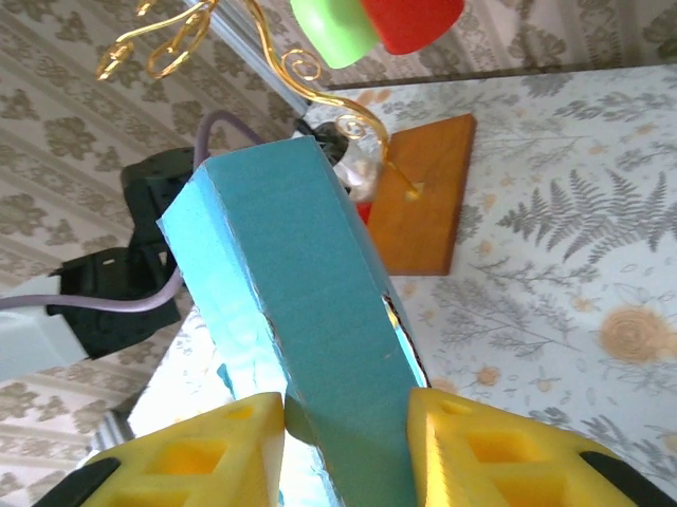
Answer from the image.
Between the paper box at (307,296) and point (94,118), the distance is 721 mm.
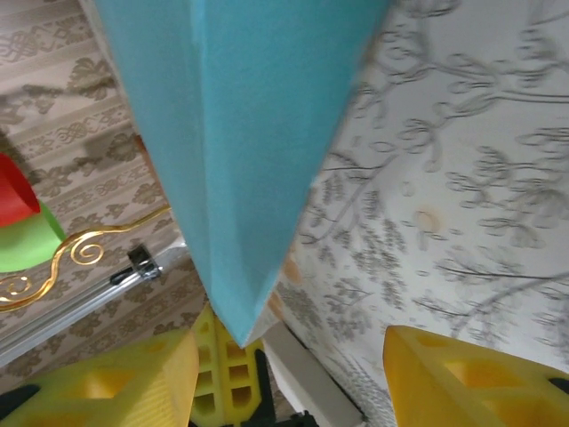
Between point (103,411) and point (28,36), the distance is 512 mm.
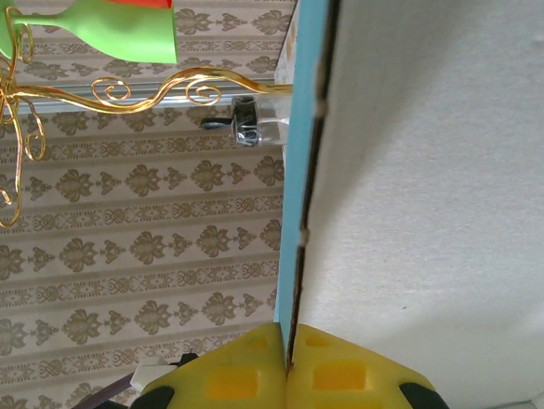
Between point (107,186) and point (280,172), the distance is 366 mm.
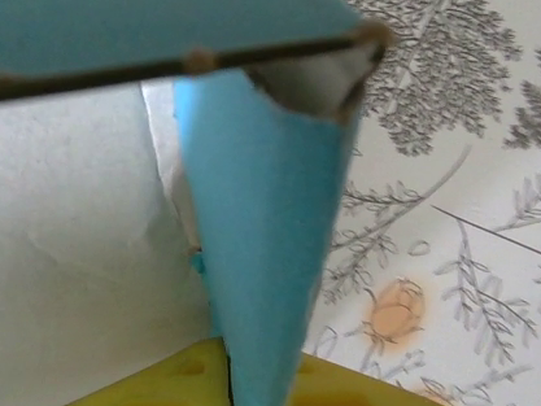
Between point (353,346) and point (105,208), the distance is 82 mm.
